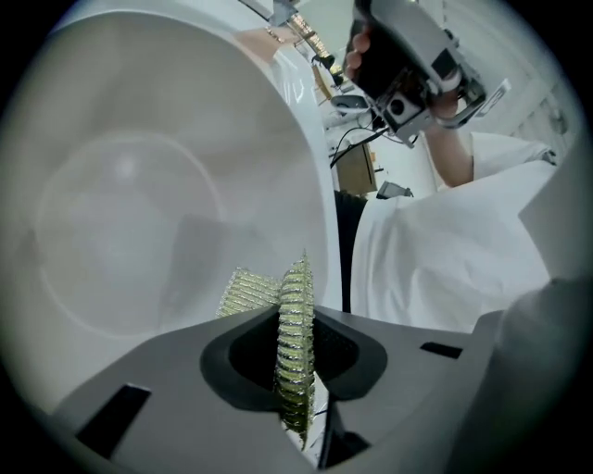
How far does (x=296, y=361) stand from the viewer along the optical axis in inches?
2.86

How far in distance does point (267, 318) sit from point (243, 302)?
0.131 ft

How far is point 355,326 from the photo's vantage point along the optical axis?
65 mm

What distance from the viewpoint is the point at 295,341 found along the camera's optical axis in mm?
78

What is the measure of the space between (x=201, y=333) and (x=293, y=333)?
0.06 metres

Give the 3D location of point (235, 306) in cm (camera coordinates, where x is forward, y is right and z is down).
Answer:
(10.7, -4.9, 6.0)

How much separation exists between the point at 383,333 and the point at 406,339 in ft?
0.04

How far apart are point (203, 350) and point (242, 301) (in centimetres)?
6.7

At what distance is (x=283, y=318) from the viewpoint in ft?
0.29

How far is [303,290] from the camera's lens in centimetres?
9.5

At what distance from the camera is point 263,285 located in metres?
0.11

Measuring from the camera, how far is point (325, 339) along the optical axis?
7.2cm

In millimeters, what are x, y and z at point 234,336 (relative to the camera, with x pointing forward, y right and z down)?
(56, -28, 48)

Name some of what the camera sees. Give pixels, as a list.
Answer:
- round metal pan (119, 213)

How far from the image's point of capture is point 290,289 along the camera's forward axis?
9.6cm
